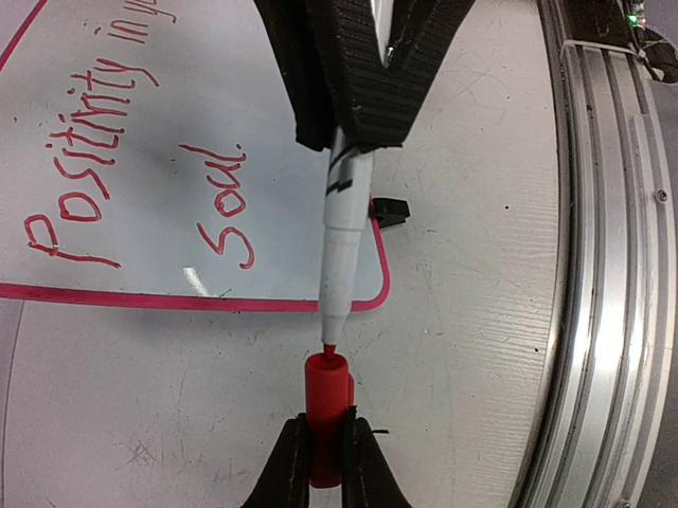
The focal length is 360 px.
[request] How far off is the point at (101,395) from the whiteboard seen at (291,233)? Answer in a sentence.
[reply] The Euclidean distance from the whiteboard seen at (291,233) to the point at (101,395) measures 12.9in.
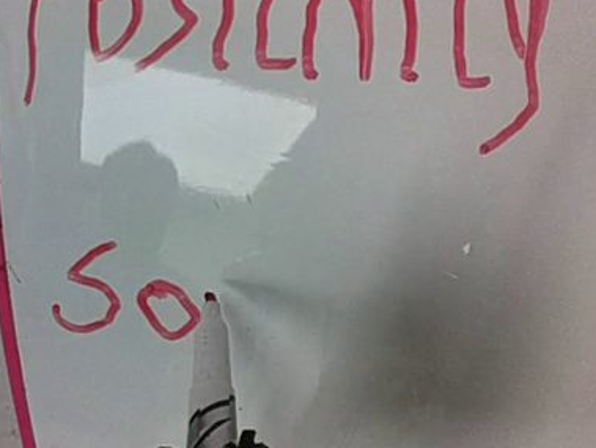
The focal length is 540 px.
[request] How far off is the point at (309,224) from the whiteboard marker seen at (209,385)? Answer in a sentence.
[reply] The Euclidean distance from the whiteboard marker seen at (209,385) to the point at (309,224) measures 2.0in.
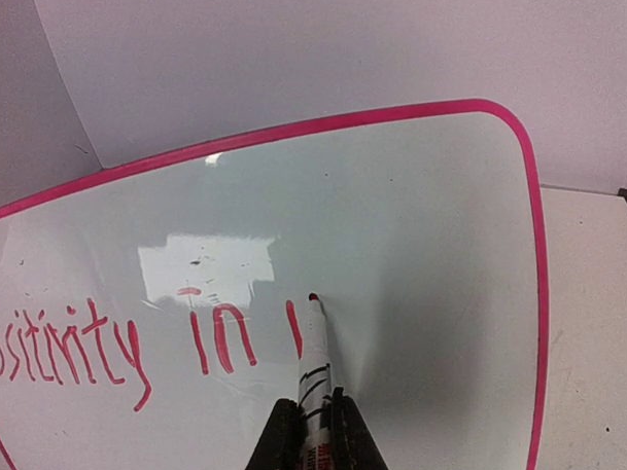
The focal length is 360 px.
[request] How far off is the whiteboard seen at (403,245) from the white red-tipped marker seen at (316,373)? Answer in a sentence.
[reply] The Euclidean distance from the white red-tipped marker seen at (316,373) to the whiteboard seen at (403,245) measures 2.3in.
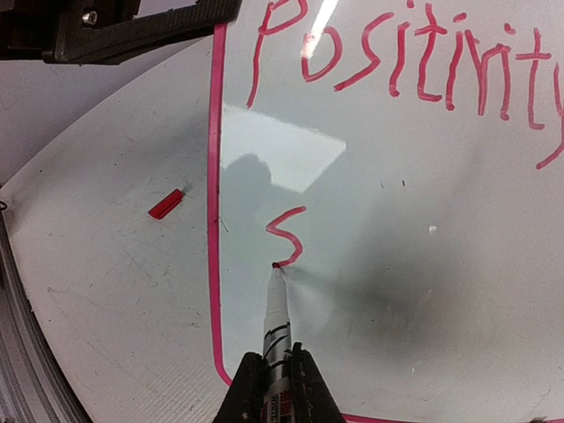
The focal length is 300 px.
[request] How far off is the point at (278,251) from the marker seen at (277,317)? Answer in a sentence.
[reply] The Euclidean distance from the marker seen at (277,317) to the point at (278,251) measures 1.5in.
